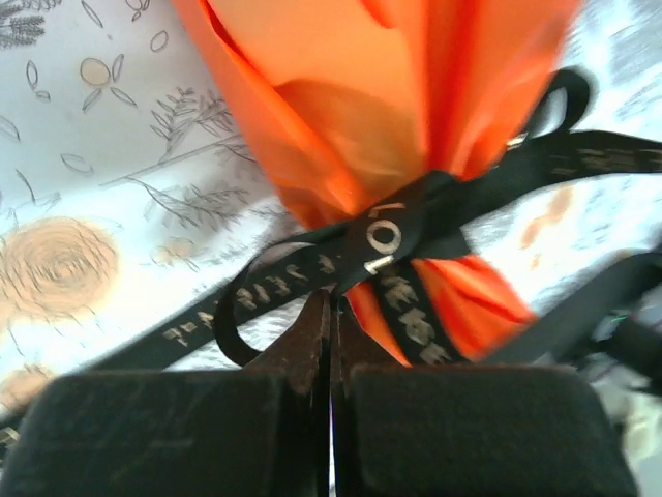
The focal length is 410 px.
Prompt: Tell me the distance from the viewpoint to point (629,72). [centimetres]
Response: 33.2 cm

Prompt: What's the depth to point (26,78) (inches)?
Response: 5.3 in

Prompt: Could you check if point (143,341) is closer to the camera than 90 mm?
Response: no

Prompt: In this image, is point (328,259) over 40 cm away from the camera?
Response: no

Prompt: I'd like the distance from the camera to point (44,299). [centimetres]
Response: 16.3 cm

